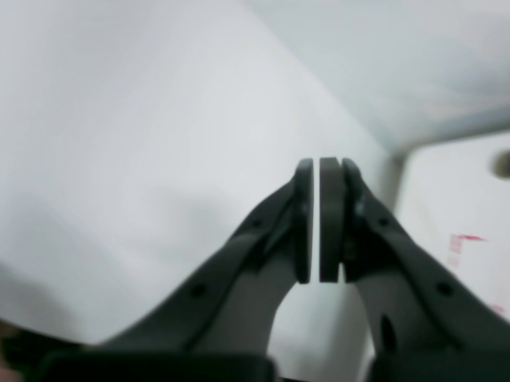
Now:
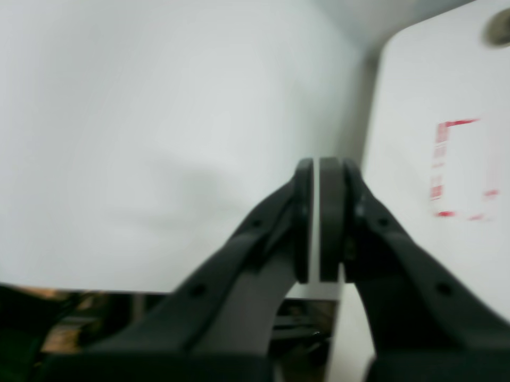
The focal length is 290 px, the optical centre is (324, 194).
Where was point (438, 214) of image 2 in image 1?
hidden
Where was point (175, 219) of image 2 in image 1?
hidden
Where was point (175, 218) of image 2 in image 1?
hidden
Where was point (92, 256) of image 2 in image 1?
hidden
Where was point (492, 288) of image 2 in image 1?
out of view
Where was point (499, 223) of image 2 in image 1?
hidden
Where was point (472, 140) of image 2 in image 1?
[481, 255]
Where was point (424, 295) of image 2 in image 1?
on the gripper
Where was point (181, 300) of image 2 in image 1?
on the gripper
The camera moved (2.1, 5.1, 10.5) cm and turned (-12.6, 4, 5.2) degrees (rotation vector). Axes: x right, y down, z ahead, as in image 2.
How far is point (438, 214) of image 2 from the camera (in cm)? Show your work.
Match in image 1: hidden, so can't triangulate
Depth: about 43.3 cm
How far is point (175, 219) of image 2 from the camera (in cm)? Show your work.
Match in image 1: hidden, so can't triangulate
Depth: about 40.5 cm
